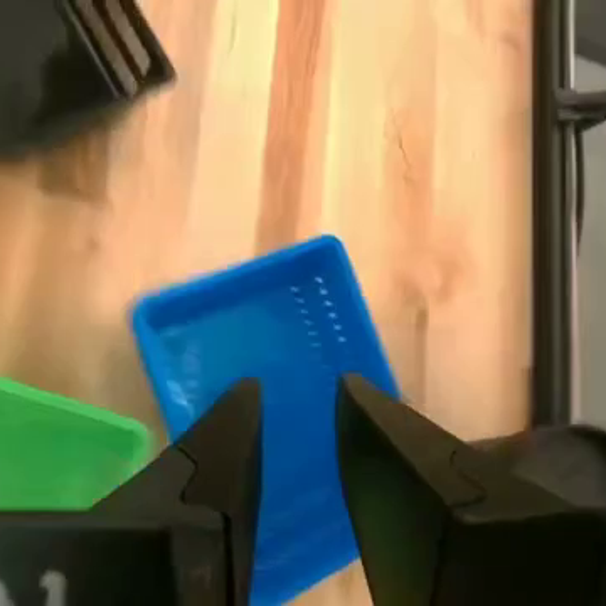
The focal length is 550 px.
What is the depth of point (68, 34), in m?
0.320
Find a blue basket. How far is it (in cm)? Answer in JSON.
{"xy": [268, 320], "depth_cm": 33.0}
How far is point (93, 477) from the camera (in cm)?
28.7
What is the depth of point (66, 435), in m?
0.287
